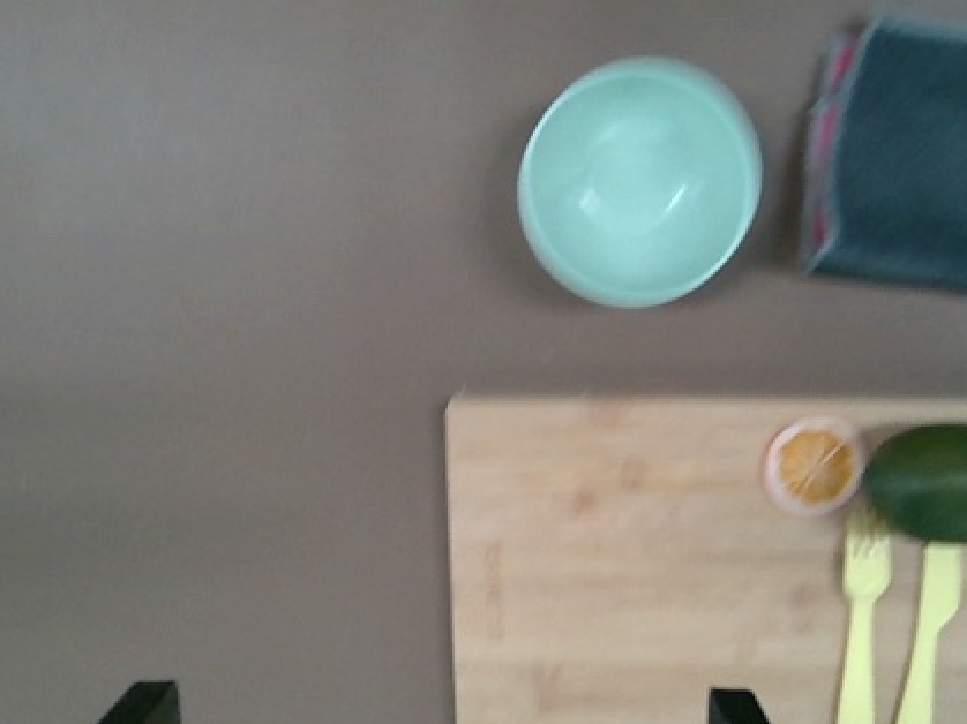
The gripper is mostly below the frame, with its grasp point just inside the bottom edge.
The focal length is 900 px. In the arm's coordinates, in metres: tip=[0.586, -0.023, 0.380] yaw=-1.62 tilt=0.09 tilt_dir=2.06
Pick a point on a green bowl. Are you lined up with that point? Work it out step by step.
Green bowl: at (640, 167)
Spot straight below the gripper: (537, 381)
Gap right in the picture ≈ 0.058 m
Gap up in the picture ≈ 0.122 m
Picture right, in the arm's axes = (cos(yaw), sin(yaw)) = (cos(-1.62), sin(-1.62)) = (-0.049, -0.999)
Picture up, in the arm's axes = (-sin(yaw), cos(yaw)) = (0.999, -0.049)
Move = gap right × picture right + gap up × picture up = 0.058 × (-0.049, -0.999) + 0.122 × (0.999, -0.049) = (0.119, -0.064) m
New position = tip + move = (0.586, -0.023) + (0.119, -0.064) = (0.705, -0.087) m
Distance to move = √(0.119² + (-0.064)²) = 0.135 m
Lined up (within 0.02 m)? 0.135 ≥ 0.02, so no
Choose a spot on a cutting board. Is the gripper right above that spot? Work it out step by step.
Cutting board: at (631, 577)
Spot straight below the gripper: (537, 381)
Gap right in the picture ≈ 0.056 m
Gap up in the picture ≈ -0.119 m
Picture right, in the arm's axes = (cos(yaw), sin(yaw)) = (cos(-1.62), sin(-1.62)) = (-0.049, -0.999)
Picture up, in the arm's axes = (-sin(yaw), cos(yaw)) = (0.999, -0.049)
Move = gap right × picture right + gap up × picture up = 0.056 × (-0.049, -0.999) + (-0.119) × (0.999, -0.049) = (-0.122, -0.050) m
New position = tip + move = (0.586, -0.023) + (-0.122, -0.050) = (0.464, -0.073) m
Distance to move = √((-0.122)² + (-0.050)²) = 0.132 m
Lined up (within 0.02 m)? 0.132 ≥ 0.02, so no
